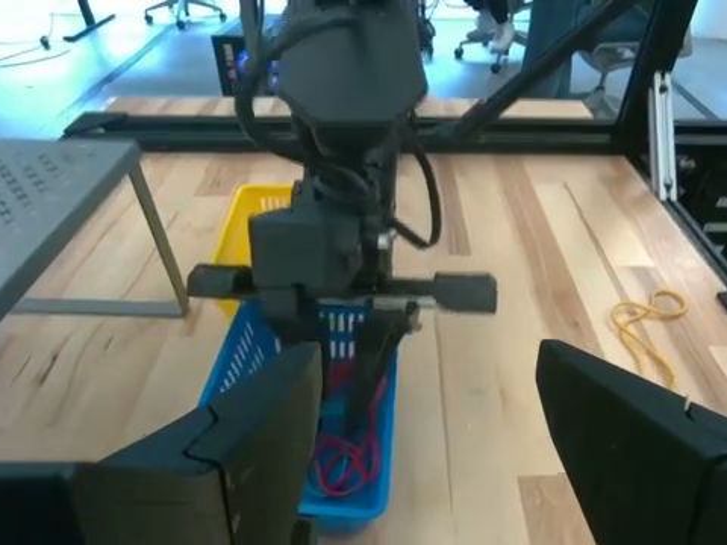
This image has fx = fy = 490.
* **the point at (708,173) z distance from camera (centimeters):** 63.1
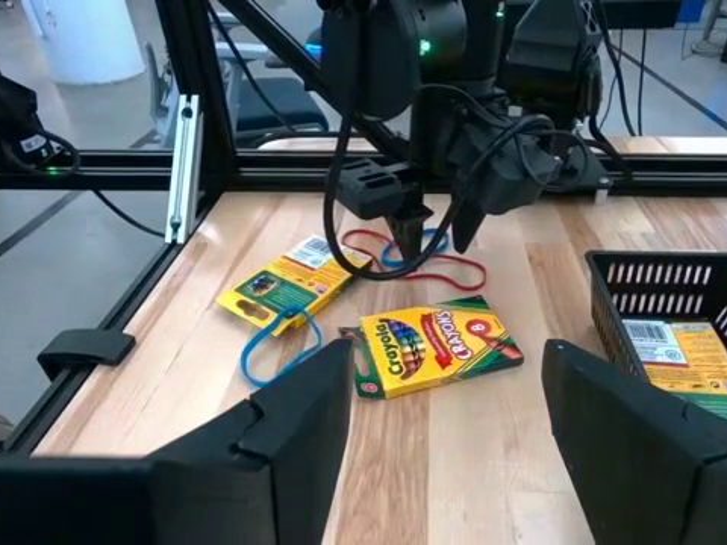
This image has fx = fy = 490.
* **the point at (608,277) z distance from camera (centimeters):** 34.1
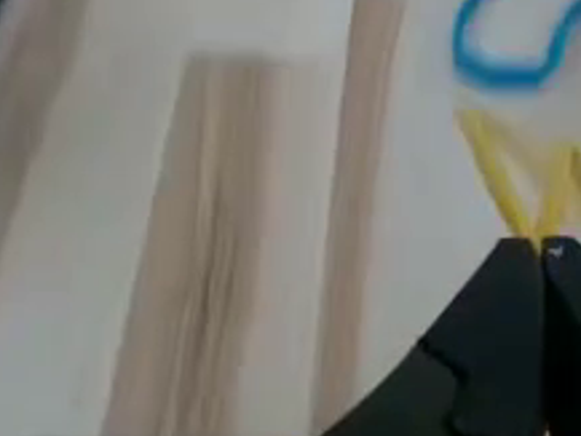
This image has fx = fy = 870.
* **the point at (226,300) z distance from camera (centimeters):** 20.9
